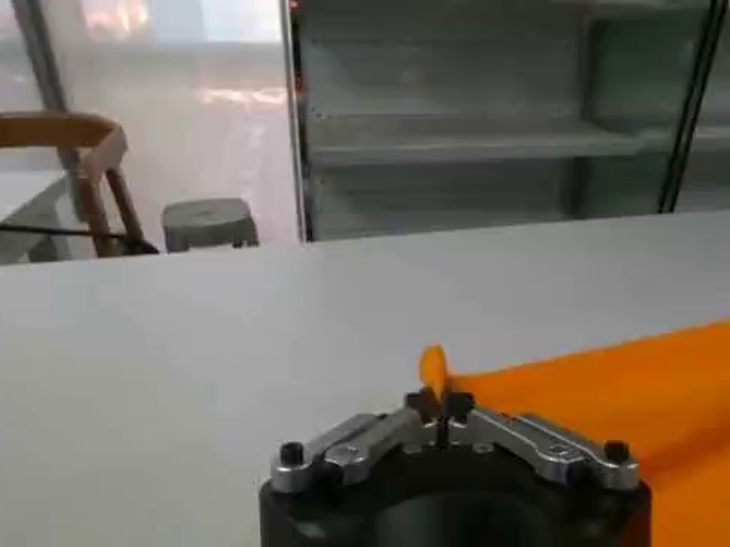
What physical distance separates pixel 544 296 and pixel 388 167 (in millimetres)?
1198

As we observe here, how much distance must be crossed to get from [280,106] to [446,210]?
0.641 m

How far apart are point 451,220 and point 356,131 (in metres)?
0.496

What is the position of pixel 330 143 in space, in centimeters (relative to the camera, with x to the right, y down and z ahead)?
(-8.0, -31.8, 121.6)

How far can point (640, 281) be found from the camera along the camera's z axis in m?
0.409

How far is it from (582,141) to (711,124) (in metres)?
0.459

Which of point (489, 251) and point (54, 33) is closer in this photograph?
point (489, 251)

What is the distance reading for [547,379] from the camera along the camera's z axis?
27.9cm

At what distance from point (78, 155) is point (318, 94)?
0.770 m

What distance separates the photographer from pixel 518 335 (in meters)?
0.342

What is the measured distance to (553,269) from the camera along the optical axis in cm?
43.4

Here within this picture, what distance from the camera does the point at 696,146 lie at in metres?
1.268

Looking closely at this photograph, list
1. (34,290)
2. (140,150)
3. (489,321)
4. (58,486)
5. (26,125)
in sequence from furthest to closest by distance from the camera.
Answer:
(140,150), (26,125), (34,290), (489,321), (58,486)

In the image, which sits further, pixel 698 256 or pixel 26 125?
pixel 26 125

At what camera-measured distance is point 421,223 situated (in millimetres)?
1638

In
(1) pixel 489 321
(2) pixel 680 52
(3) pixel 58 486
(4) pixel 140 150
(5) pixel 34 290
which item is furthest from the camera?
(4) pixel 140 150

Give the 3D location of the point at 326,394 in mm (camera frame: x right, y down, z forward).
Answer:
(-22, 72, 293)

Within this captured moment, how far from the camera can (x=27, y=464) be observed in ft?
0.836

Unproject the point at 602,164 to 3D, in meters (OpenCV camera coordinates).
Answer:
(0.769, -0.354, 1.522)

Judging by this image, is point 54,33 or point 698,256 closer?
point 698,256

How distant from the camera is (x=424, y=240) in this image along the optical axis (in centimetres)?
50.7

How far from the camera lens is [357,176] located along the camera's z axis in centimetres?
153.6

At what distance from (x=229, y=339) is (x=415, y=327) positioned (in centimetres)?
13.0
